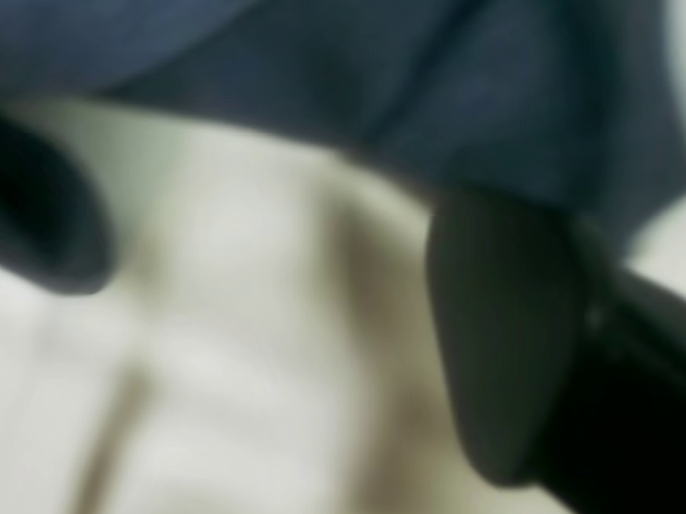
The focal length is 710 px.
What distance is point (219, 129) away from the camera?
18.8cm

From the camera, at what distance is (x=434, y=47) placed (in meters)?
0.180

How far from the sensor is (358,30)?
0.588ft

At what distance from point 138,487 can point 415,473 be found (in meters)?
0.076

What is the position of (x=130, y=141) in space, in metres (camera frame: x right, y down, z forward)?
(-0.058, -0.032, 0.189)

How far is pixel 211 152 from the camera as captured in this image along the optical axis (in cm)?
18.9

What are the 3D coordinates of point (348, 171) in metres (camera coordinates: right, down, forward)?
(0.000, -0.022, 0.187)

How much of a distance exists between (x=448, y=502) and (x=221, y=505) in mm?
59

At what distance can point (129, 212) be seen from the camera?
0.191 m

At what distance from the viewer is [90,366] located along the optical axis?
0.195 m

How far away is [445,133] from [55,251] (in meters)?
0.107

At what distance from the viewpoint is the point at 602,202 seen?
0.182 meters

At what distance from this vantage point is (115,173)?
191mm

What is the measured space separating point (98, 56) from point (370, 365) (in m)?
0.108

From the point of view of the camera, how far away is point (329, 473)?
191 mm

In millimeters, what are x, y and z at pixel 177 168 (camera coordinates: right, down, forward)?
(-45, -24, 189)

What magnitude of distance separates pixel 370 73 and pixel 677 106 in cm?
6.7
